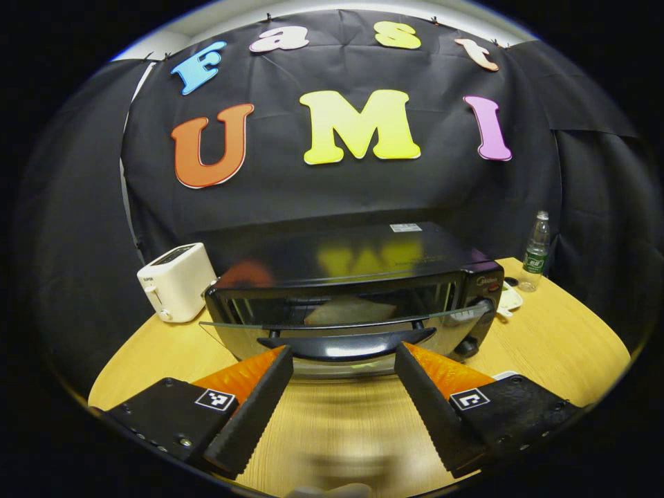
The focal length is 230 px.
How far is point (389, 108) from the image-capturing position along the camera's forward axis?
0.508 m

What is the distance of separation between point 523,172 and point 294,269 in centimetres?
82.6

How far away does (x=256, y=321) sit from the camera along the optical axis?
0.263 m

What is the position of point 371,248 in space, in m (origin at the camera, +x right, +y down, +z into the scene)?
(0.048, -0.001, 0.262)

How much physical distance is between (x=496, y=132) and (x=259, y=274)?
80.6 centimetres

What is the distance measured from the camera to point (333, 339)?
14.4 centimetres

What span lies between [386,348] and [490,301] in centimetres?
13.5

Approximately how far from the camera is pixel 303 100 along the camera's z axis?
19.65 inches

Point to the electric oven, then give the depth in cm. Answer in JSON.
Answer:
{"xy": [350, 277], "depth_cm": 19.5}

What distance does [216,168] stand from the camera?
0.550m

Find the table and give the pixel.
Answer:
(550, 339)

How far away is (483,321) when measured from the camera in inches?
7.45

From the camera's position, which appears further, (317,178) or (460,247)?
(317,178)

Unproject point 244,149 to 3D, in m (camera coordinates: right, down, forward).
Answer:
(-0.254, -0.322, 0.538)

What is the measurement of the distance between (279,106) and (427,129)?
439mm

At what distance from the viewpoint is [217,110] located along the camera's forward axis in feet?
1.618

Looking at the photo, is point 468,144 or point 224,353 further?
point 468,144

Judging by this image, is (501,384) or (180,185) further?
(180,185)

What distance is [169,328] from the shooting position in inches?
14.71
